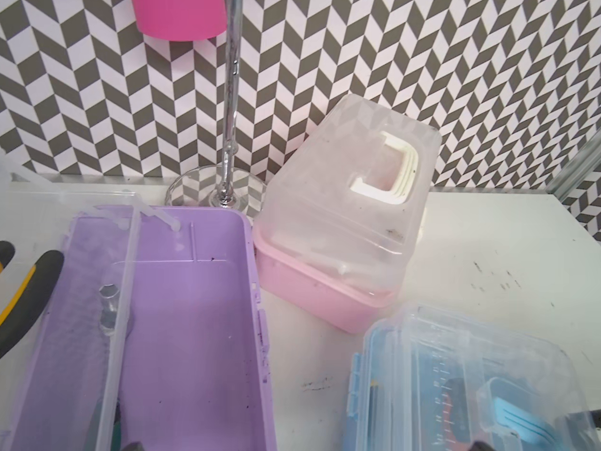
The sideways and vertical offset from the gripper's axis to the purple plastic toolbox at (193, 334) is 3.6in left and 4.8in down.
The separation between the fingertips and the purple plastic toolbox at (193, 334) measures 9.9in.
